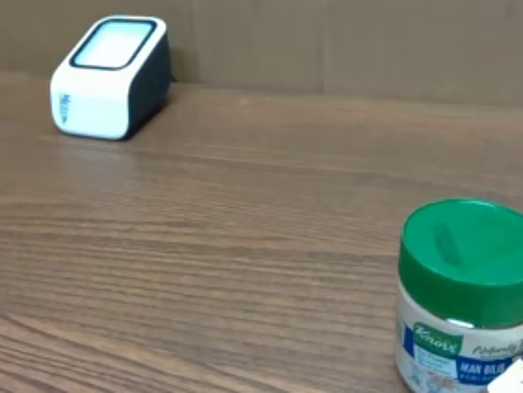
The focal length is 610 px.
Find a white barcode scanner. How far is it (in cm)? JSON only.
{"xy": [108, 86], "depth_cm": 56.7}
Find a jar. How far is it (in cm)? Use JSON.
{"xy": [473, 265], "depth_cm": 26.1}
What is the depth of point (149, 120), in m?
0.623
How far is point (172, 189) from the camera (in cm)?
49.5
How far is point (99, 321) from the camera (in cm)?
36.3
